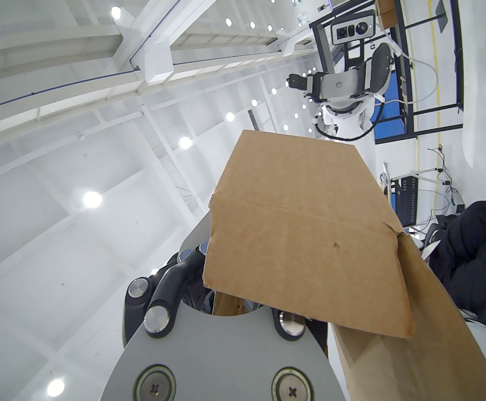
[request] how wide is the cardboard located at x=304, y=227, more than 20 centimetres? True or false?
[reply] False.
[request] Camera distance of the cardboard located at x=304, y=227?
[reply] ~6.9 centimetres.
